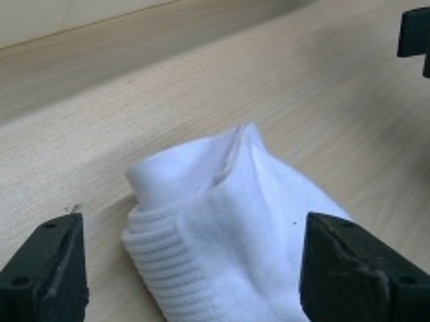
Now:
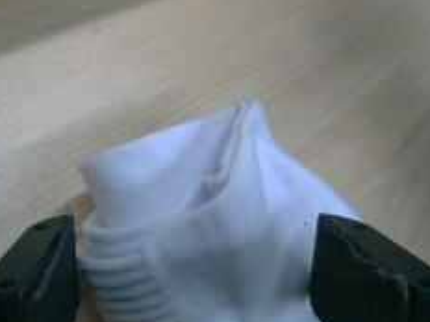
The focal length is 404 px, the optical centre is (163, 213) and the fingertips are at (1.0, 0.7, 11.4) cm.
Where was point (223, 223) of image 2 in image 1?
[229, 199]
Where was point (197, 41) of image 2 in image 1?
[207, 86]
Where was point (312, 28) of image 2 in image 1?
[300, 73]
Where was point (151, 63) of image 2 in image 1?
[172, 103]
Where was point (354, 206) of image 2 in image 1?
[347, 211]
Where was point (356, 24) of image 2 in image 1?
[339, 69]
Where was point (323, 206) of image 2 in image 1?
[314, 206]
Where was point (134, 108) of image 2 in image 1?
[161, 136]
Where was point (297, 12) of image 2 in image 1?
[287, 60]
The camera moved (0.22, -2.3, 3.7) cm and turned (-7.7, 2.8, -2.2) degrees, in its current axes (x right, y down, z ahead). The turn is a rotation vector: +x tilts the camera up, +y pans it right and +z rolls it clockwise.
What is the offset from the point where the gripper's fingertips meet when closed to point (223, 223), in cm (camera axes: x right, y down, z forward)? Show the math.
Same point in image 1: (229, 199)
Lens distortion: small
Corrected for the turn = (229, 199) rotated by (7.7, -2.8, 2.2) degrees = (211, 147)
Shift in y = 147 - 223 = -76 px
Pixels from centre = 147 - 213 = -66 px
Depth = (focal length * move down - pixels from centre * move ahead) / shift = (404 * (-2.3) - (-66) * 3.7) / (-76) = (-929.2 - (-244.2)) / (-76) = -685 / (-76) = 9.0 cm
Right of the camera = (x - centre x) * depth / focal length = (223 - 163) * 9.0 / 404 = 1.3 cm
Down from the camera = (y - centre y) * depth / focal length = (223 - 213) * 9.0 / 404 = 0.2 cm
From the fingertips = (right, down, depth) - fingertips = (1.3, 0.2, 9.0) - (1.0, 0.7, 11.4) = (0.3, -0.5, -2.4) cm
Is that point where the fingertips would close? maybe
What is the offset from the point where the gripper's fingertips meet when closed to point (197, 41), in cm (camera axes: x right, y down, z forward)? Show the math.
Same point in image 1: (207, 86)
Lens distortion: small
Corrected for the turn = (207, 86) rotated by (7.7, -2.8, 2.2) degrees = (195, 26)
Shift in y = 26 - 41 = -15 px
Pixels from centre = 26 - 213 = -187 px
Depth = (focal length * move down - pixels from centre * move ahead) / shift = (404 * (-2.3) - (-187) * 3.7) / (-15) = (-929.2 - (-691.9)) / (-15) = -237.3 / (-15) = 15.8 cm
Right of the camera = (x - centre x) * depth / focal length = (197 - 163) * 15.8 / 404 = 1.3 cm
Down from the camera = (y - centre y) * depth / focal length = (41 - 213) * 15.8 / 404 = -6.7 cm
From the fingertips = (right, down, depth) - fingertips = (1.3, -6.7, 15.8) - (1.0, 0.7, 11.4) = (0.3, -7.4, 4.4) cm
Is that point where the fingertips would close? no
